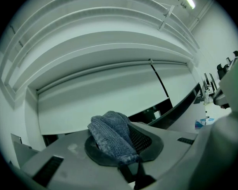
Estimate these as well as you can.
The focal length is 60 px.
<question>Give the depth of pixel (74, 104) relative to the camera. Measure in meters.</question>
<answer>Somewhere near 0.482 m.</answer>
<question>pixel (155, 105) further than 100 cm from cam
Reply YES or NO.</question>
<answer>NO</answer>
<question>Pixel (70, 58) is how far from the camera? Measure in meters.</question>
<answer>I'd estimate 0.381 m.</answer>
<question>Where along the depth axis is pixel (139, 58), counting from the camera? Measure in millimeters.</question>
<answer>Roughly 670 mm.</answer>
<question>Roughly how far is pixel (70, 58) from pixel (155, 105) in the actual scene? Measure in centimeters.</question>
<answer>Estimated: 96.7 cm.</answer>
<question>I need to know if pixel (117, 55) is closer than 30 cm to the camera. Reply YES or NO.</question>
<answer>NO</answer>
